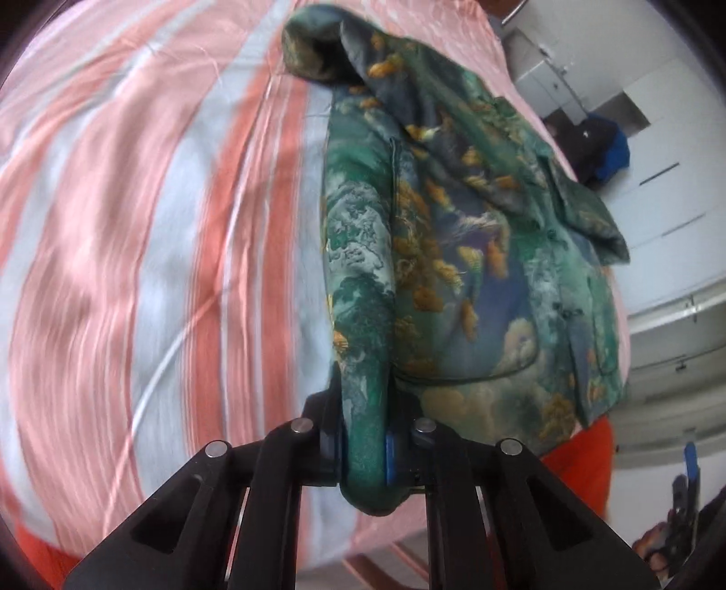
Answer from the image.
**Question:** Find out if the surface at (487, 481) is farther than 100 millimeters from the camera
**Answer:** no

**Question:** Find out if the surface at (147, 362) is farther than 40 millimeters from the camera
**Answer:** yes

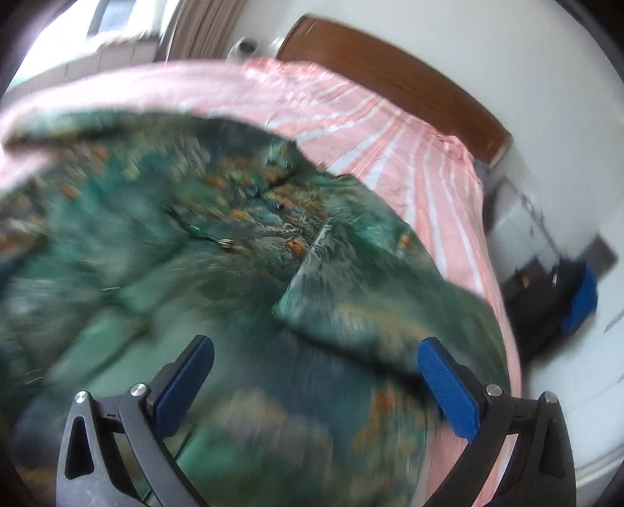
**Question:** Find out if the surface at (261, 420) is farther than 60 millimeters from the camera
**Answer:** yes

**Question:** Find out if the surface at (244, 162) is farther than 220 millimeters from the camera
**Answer:** yes

